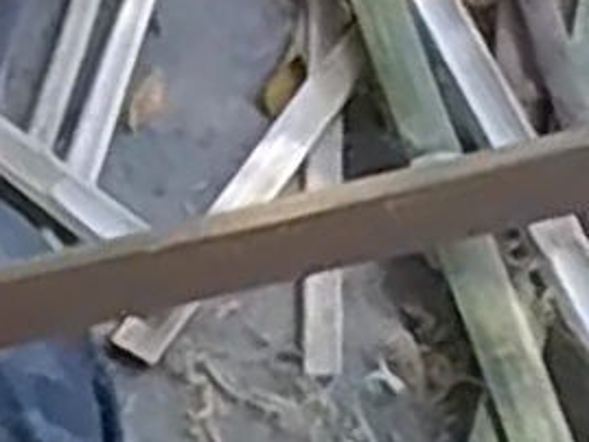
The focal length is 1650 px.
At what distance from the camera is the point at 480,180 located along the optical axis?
0.400 meters

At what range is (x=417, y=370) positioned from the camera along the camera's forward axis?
2.972ft

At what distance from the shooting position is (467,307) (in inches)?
35.15

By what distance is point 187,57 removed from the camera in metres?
1.013

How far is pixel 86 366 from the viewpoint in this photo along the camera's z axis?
0.496 m

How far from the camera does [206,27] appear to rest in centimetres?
102.5

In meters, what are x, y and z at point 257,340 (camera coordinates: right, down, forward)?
(-0.021, 0.065, 0.914)

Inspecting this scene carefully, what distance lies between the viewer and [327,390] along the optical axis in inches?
35.51

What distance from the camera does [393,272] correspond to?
37.33 inches

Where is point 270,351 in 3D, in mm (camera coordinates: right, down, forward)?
(-13, 71, 912)

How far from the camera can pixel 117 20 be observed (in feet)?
3.321

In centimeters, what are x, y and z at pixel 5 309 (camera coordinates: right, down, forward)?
(-7.2, 2.2, 41.2)

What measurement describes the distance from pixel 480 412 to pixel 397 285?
10.4 cm
